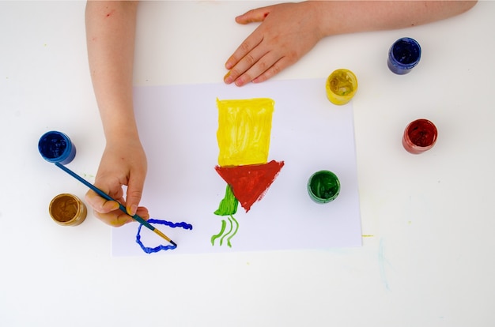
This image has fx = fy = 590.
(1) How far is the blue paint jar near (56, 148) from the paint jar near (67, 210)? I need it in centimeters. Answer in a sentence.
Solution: In the real scene, the blue paint jar near (56, 148) and the paint jar near (67, 210) are separated by 7.6 centimetres, point to point.
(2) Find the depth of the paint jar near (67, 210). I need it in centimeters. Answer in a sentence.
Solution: The paint jar near (67, 210) sits 68.0 centimetres from the camera.
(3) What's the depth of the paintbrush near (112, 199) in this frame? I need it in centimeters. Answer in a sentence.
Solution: From the lens, the paintbrush near (112, 199) is about 60.3 centimetres away.
